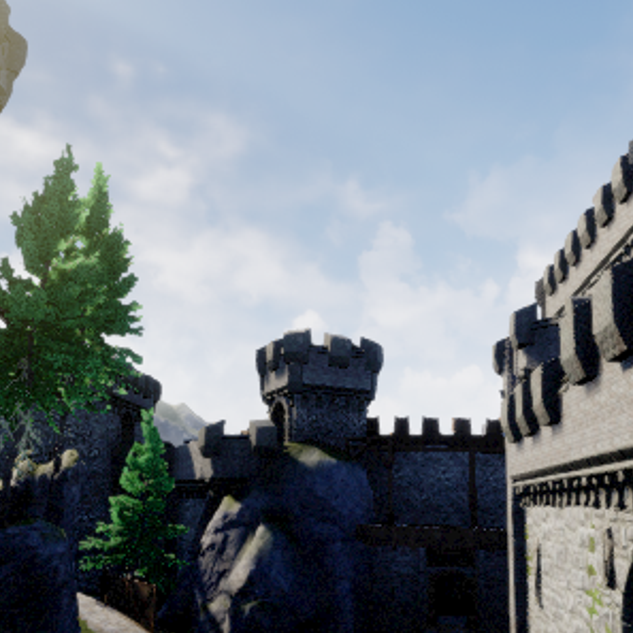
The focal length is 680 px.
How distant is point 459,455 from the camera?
143ft

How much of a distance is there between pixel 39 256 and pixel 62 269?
106cm

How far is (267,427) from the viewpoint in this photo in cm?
3988

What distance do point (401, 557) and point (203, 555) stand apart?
35.5 feet

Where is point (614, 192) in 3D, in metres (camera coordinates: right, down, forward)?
(14.47, -5.81, 34.42)

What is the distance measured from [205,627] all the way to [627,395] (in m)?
26.1

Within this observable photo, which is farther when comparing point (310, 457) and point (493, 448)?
point (493, 448)

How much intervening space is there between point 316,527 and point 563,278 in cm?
2287

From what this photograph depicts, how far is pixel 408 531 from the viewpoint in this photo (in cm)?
3601

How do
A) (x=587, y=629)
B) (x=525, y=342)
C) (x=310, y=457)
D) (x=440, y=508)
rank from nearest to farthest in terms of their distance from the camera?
1. (x=587, y=629)
2. (x=525, y=342)
3. (x=310, y=457)
4. (x=440, y=508)

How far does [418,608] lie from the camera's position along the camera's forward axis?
114 feet

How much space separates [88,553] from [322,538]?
2101cm

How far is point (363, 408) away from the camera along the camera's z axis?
143ft

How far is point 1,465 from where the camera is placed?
166ft

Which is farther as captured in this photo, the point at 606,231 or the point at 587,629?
the point at 606,231

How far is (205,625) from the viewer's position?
109ft

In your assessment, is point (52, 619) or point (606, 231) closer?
point (52, 619)

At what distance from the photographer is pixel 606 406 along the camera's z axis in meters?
16.3

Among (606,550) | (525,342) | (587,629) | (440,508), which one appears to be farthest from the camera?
(440,508)

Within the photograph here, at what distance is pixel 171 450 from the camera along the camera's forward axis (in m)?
50.3

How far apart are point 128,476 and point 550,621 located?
22.8 m

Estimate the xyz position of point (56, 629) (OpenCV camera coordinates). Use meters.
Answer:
(-8.06, 9.74, 20.03)

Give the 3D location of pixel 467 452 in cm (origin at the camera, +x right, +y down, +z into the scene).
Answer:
(968, 899, 4364)
